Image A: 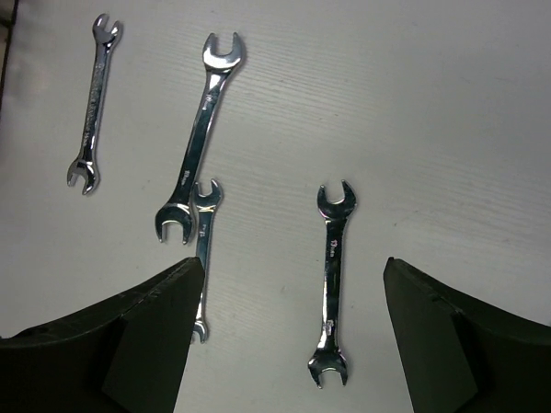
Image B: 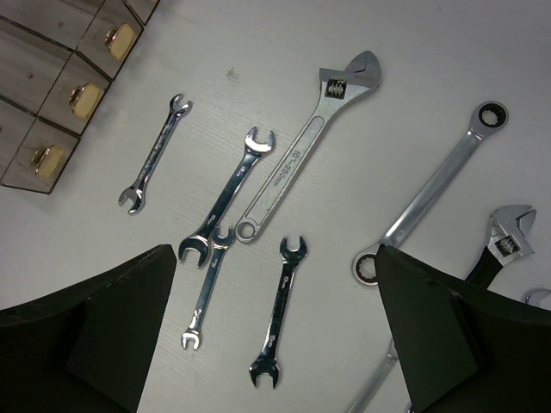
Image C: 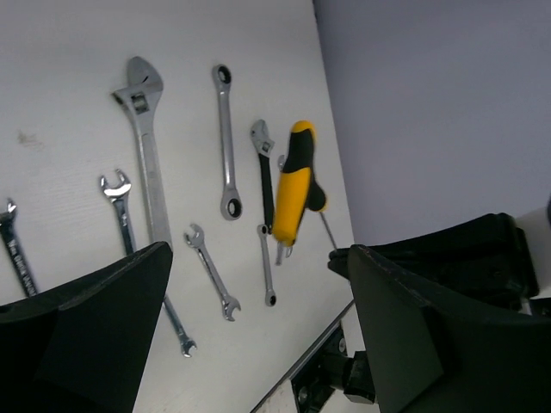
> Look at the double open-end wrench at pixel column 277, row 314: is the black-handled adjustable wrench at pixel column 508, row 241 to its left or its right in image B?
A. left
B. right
B.
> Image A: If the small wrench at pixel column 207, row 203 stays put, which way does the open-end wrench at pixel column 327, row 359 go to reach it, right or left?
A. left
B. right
A.
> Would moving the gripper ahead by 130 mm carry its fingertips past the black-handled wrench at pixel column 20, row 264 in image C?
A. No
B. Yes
B.
